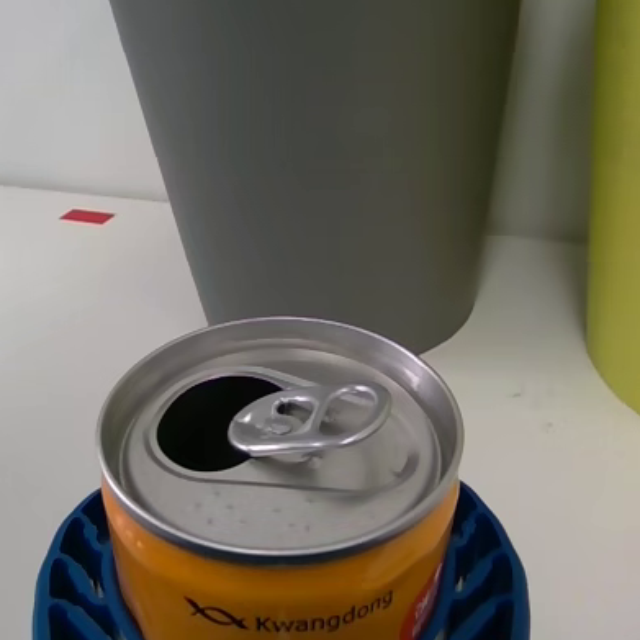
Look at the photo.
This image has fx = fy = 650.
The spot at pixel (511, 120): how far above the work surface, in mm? It's 76 millimetres up.
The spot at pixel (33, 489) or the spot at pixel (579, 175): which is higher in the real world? The spot at pixel (579, 175) is higher.
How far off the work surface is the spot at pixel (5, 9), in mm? It's 154 millimetres up.
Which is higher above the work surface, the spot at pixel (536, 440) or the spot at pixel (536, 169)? It's the spot at pixel (536, 169).
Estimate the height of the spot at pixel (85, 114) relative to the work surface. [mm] Its height is 71 millimetres.
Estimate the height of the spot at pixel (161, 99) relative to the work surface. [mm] Its height is 135 millimetres.
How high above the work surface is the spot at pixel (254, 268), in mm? Its height is 58 millimetres.
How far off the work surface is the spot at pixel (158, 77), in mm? Its height is 145 millimetres.
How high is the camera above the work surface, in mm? The camera is at 199 millimetres.
